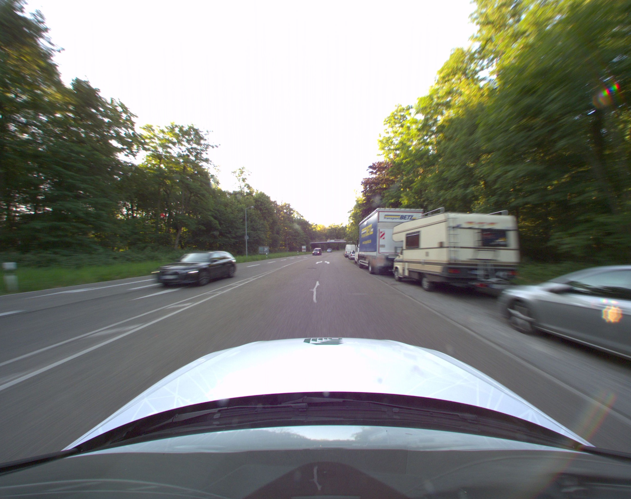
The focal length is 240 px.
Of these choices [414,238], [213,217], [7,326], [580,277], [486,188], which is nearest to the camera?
[580,277]

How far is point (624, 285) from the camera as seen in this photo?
319 centimetres

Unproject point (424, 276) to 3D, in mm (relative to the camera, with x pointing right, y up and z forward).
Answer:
(3999, -1057, 9033)

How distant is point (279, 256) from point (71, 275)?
109 feet

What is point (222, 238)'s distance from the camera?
35.9 metres

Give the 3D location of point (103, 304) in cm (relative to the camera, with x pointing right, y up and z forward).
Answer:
(-604, -154, 658)

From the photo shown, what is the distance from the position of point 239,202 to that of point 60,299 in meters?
46.2

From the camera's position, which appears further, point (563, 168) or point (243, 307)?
point (563, 168)

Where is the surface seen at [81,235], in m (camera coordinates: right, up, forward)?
(-19.52, 1.03, 19.34)

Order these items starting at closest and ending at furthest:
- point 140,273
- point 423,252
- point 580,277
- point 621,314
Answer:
point 621,314 < point 580,277 < point 423,252 < point 140,273

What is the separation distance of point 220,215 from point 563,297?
37.5 metres

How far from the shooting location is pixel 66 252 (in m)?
17.4

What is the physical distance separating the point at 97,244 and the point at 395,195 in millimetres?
27590

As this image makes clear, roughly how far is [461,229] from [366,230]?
10.0 meters

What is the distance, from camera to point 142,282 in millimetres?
11043

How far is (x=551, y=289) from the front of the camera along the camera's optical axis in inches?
155

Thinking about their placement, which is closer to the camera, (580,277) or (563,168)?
(580,277)

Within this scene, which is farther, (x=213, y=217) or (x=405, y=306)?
(x=213, y=217)

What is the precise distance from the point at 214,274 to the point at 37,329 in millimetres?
6510

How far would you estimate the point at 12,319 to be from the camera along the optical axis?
5.21 m

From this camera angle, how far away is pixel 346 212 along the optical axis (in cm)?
6960

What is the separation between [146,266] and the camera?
15.1m

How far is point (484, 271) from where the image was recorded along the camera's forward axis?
735 cm
